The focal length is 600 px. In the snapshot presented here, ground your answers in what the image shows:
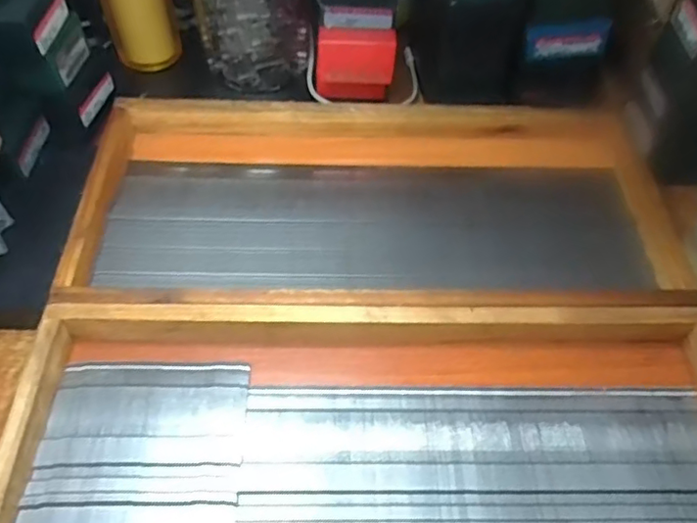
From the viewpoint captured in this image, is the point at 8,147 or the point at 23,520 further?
the point at 8,147

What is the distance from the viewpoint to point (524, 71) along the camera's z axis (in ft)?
1.643

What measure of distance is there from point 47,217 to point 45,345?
0.125 meters

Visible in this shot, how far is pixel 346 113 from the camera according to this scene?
1.647 feet

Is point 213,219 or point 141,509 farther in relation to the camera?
point 213,219

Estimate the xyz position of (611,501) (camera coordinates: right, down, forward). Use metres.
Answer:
(0.153, 0.139, 0.343)

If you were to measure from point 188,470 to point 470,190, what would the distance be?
0.308 metres

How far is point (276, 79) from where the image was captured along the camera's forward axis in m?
0.527

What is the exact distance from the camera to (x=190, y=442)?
1.173ft

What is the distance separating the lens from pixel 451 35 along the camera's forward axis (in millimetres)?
491

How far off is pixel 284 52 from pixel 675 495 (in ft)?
1.419

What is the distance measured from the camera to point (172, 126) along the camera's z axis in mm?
505

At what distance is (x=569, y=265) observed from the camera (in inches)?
17.33

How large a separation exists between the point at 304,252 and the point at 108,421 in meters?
0.174

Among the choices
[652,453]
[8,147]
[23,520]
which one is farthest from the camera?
[8,147]

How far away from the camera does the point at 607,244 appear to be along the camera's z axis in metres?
0.461

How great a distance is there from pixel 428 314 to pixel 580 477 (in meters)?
0.132

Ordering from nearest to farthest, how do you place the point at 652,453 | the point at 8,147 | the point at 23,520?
the point at 23,520 < the point at 652,453 < the point at 8,147

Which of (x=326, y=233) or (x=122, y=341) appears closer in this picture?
(x=122, y=341)

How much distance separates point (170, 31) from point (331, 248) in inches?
10.02

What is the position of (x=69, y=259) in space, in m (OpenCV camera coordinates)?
(-0.187, -0.002, 0.404)

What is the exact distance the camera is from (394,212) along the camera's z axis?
47.5cm

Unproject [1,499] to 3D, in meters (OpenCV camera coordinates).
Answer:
(-0.181, 0.125, 0.315)
